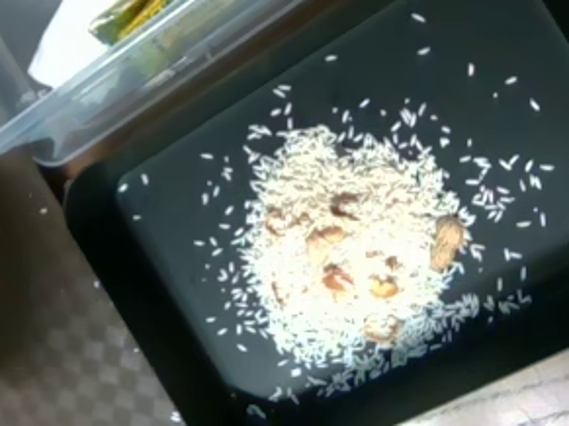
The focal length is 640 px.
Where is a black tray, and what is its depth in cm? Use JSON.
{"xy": [499, 0], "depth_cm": 30.4}
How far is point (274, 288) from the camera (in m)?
0.35
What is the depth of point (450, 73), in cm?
31.3
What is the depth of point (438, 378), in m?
0.33
